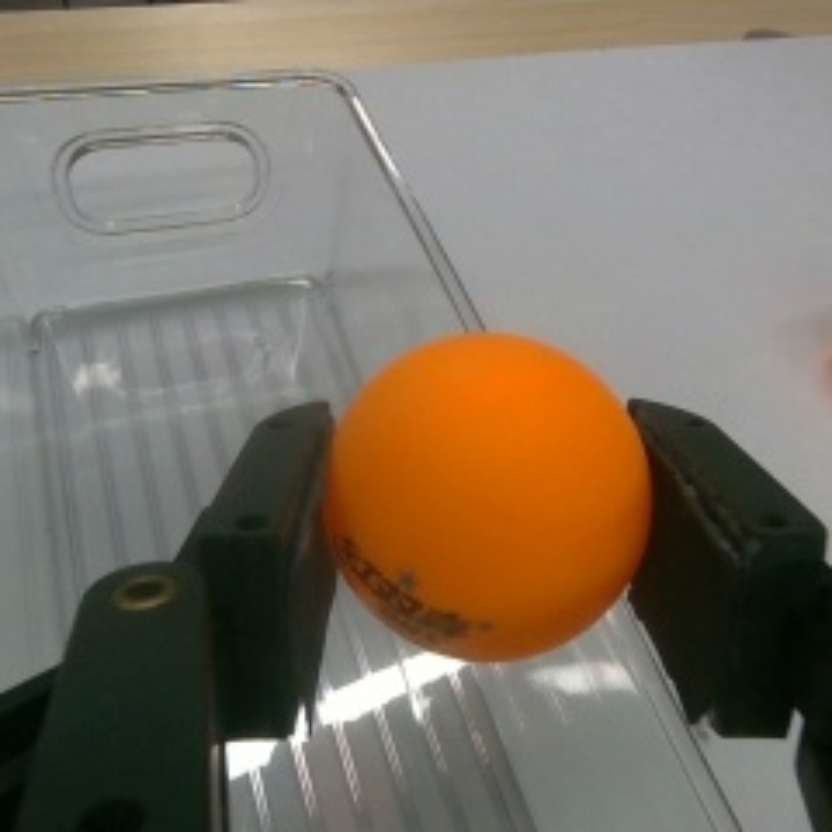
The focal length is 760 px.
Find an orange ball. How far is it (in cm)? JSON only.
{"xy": [487, 497], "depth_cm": 6.7}
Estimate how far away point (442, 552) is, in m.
0.07
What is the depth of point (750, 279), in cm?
28.9
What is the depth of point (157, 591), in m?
0.07
